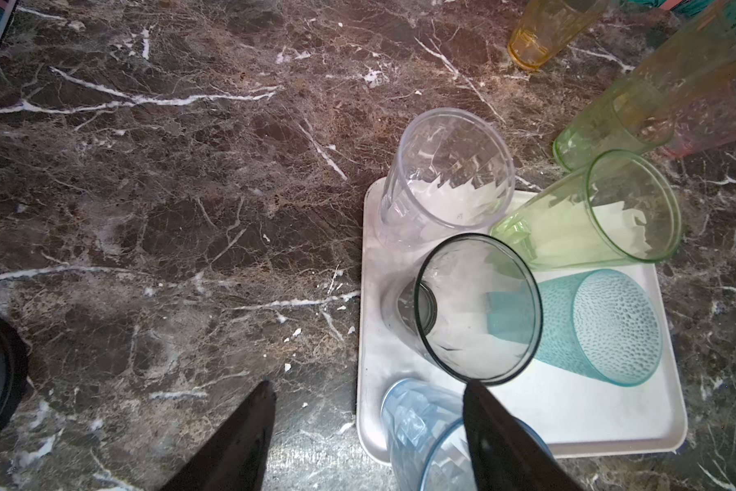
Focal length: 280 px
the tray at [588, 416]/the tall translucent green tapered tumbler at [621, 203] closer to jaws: tall translucent green tapered tumbler
